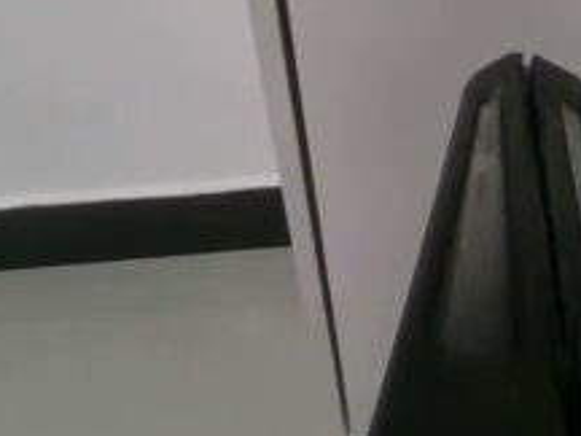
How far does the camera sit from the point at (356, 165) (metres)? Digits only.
0.327
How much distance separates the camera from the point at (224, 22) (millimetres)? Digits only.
631
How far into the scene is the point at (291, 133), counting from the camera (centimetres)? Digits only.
31.0
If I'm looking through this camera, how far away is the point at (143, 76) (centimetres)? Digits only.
66.9
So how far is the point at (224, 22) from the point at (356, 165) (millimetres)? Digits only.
334
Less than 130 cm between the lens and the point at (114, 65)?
Yes
